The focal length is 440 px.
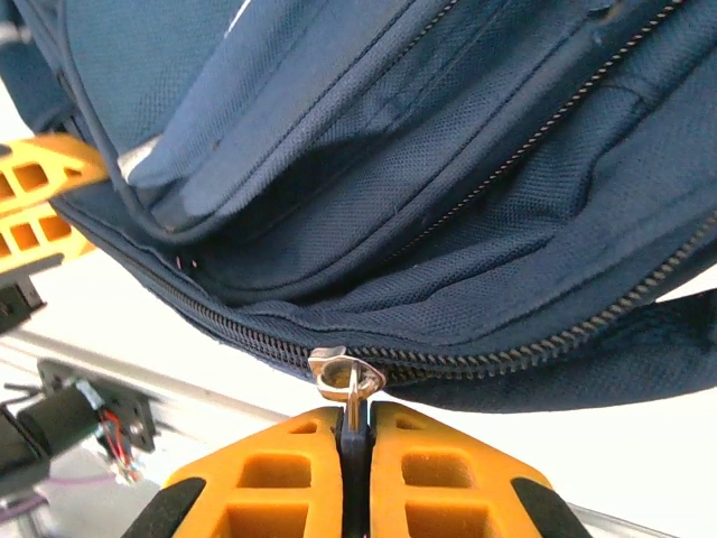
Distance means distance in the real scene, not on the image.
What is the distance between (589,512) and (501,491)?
23.9 centimetres

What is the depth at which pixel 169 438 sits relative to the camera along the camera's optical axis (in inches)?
17.79

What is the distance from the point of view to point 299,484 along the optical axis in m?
0.072

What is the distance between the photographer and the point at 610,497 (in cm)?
23.3

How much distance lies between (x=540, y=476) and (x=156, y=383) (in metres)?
0.438

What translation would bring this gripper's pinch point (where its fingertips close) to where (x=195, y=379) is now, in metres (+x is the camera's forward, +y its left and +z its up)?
(0.298, 0.144, -0.067)

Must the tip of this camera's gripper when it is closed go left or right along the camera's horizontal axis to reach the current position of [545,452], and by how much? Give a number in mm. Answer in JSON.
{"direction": "right", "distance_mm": 105}

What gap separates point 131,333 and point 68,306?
0.105 m

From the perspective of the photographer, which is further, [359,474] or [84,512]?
[84,512]

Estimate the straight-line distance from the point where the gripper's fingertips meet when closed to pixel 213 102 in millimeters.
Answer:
98

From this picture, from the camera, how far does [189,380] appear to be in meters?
0.398

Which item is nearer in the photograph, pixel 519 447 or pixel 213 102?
pixel 213 102

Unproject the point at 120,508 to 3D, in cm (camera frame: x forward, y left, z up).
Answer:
(57.7, 31.1, -31.9)

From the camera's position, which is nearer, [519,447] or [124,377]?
[519,447]

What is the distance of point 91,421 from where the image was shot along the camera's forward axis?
47.1 centimetres

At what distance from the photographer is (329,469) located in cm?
6.5

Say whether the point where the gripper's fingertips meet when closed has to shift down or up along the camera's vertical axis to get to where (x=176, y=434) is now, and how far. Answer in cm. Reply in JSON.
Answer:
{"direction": "down", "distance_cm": 13.5}

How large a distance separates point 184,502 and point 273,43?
0.107 m

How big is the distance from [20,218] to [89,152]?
3.7 centimetres

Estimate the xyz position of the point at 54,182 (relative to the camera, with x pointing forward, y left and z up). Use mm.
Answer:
(176, 122, 34)

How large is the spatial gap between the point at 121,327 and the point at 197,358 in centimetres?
10.5

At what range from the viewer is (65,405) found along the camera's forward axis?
1.508 ft

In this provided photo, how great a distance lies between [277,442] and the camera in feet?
0.241

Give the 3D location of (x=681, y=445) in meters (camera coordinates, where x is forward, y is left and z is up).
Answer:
(0.207, -0.154, -0.085)

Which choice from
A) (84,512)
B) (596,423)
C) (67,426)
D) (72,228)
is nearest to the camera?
(72,228)

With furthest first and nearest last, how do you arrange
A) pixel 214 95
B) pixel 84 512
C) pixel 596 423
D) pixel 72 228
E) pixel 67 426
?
pixel 84 512, pixel 67 426, pixel 596 423, pixel 72 228, pixel 214 95

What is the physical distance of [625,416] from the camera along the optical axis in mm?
216
